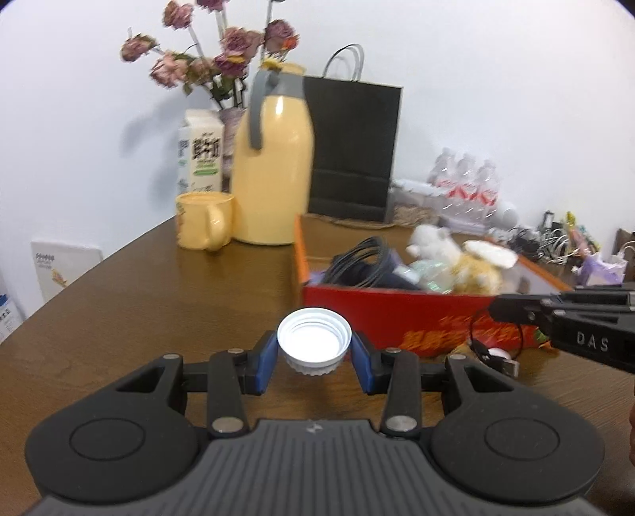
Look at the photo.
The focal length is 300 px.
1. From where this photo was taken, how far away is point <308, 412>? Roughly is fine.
19 cm
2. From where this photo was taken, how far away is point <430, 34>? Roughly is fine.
55 cm
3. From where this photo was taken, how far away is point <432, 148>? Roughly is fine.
67 cm
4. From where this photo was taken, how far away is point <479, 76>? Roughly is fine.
58 cm
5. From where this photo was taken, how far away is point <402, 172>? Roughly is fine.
70 cm
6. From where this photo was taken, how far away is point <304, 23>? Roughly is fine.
55 cm
